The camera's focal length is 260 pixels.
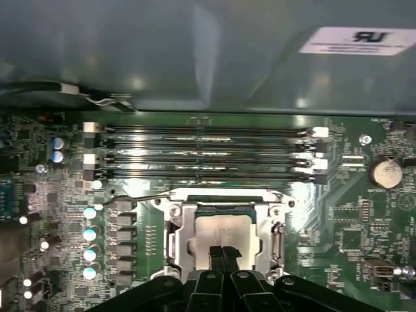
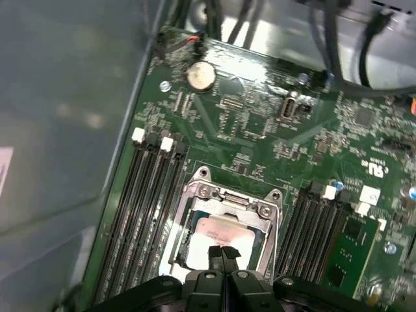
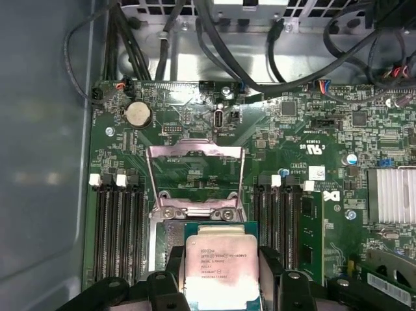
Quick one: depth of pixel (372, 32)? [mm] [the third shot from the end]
67
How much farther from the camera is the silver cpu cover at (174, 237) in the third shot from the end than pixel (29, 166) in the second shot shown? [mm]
74
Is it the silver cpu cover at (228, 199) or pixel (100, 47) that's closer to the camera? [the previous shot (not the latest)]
pixel (100, 47)
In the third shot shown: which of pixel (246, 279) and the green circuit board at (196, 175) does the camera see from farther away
green circuit board at (196, 175)
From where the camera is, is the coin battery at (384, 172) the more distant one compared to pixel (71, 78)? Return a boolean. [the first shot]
True
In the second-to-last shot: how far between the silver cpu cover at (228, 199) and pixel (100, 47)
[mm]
123
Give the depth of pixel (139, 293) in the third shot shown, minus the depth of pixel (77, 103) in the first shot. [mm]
-62
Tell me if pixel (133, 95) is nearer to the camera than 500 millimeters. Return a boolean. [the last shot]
True
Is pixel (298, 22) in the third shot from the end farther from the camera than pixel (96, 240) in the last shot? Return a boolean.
False
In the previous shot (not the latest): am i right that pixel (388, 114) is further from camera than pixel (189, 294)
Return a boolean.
True
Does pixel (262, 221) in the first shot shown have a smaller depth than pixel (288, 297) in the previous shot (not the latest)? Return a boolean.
False
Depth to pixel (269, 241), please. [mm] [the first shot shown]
177
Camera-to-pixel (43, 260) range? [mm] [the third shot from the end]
181
